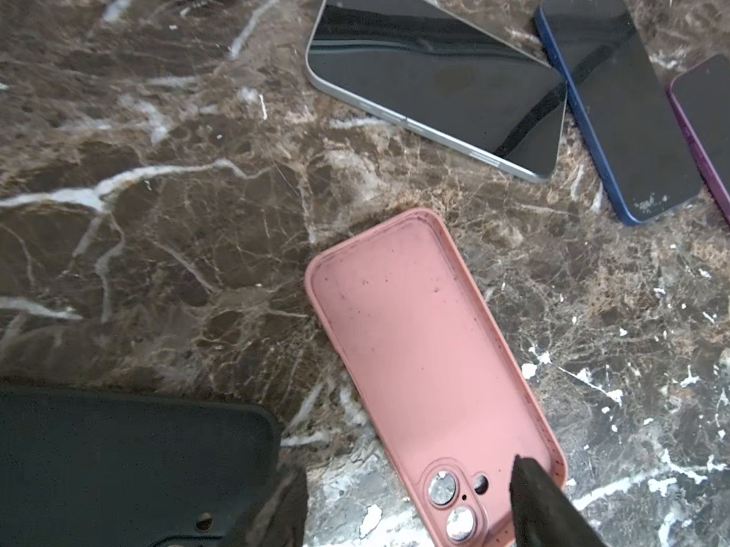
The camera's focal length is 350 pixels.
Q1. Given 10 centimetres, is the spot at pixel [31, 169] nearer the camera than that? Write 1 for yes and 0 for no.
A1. 0

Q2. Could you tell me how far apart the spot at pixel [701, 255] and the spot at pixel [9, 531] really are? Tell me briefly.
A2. Straight line: 36.4 centimetres.

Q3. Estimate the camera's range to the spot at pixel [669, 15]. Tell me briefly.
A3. Its depth is about 23.7 centimetres.

